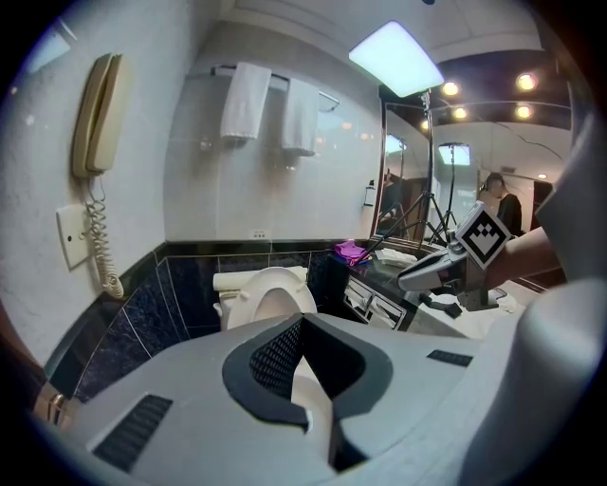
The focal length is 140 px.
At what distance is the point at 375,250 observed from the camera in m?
0.928

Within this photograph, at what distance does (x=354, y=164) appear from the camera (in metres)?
0.756

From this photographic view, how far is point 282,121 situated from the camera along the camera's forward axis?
0.489 m

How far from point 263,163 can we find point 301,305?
60.8cm

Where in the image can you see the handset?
[96, 114]

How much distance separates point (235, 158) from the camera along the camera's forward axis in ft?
1.647

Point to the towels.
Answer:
(246, 102)

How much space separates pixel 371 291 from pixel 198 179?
852 mm

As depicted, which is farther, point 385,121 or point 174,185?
point 385,121

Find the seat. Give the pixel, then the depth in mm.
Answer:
(284, 276), 523 mm

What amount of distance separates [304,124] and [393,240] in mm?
904

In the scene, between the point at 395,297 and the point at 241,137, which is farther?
the point at 395,297

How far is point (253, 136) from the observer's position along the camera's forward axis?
0.423 m

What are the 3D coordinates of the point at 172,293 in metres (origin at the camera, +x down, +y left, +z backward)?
(0.239, 0.576, -0.494)

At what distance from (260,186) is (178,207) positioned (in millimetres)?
344

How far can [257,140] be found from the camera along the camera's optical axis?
517 millimetres

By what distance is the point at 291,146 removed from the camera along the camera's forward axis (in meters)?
0.501

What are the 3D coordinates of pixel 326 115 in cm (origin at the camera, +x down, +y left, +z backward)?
(-65.8, -13.6, -60.6)

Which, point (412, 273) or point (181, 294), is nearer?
point (412, 273)

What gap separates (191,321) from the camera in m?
0.578
